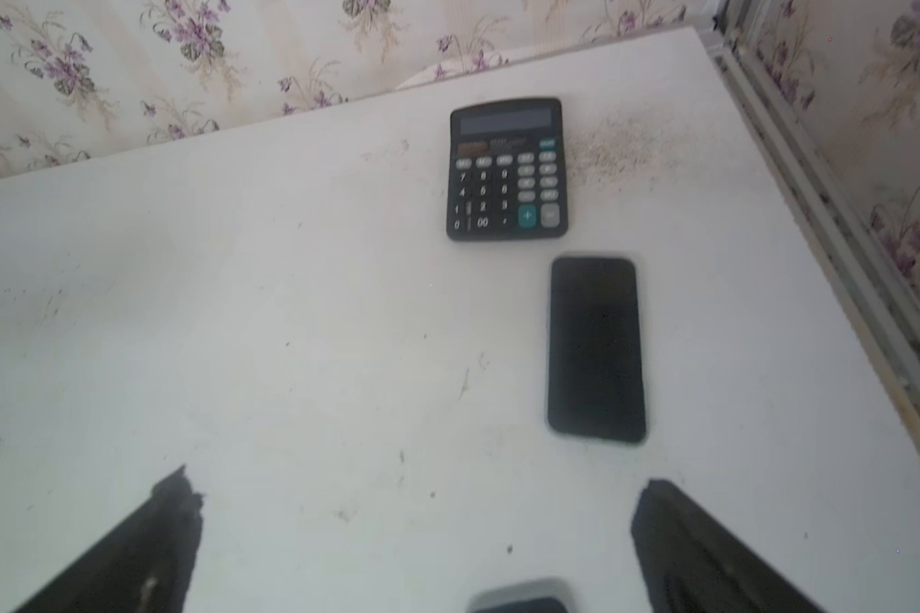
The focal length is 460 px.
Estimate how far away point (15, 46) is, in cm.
61.6
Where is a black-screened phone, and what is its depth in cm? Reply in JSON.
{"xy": [595, 357], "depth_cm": 36.8}
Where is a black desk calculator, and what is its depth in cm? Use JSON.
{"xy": [505, 135], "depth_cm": 48.4}
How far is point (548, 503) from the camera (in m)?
0.335
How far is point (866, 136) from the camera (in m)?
0.414
